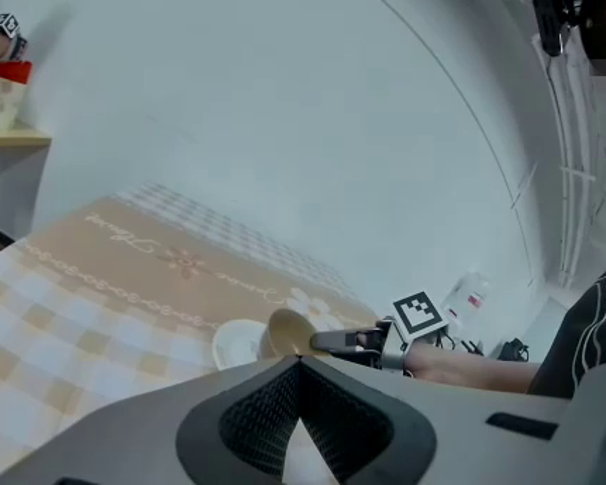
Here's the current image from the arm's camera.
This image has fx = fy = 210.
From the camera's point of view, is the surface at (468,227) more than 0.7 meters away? yes
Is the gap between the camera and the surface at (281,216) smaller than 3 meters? yes
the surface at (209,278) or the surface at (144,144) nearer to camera the surface at (209,278)
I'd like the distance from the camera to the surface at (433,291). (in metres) 1.61 meters
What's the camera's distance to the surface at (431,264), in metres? 1.48 meters
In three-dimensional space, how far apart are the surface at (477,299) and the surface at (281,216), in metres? 1.80 meters
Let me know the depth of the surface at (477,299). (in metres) 1.53 meters
